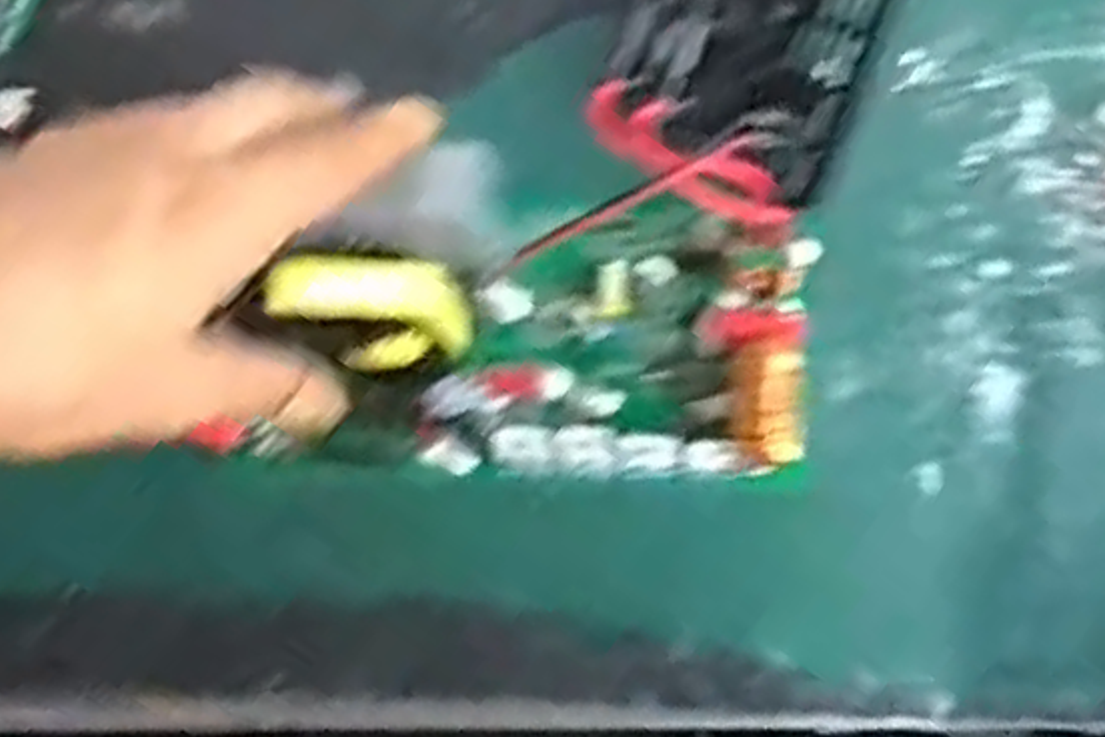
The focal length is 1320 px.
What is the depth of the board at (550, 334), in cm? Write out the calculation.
Opposite edges: (226, 326), (803, 306)
Real size: about 18.1 cm
Size in the image = sqrt((803 - 226)^2 + (326 - 306)^2) = 577 px
Distance from the camera = focal length * real size / size in the image = 1320 * 18.1 / 577 = 41.4 cm
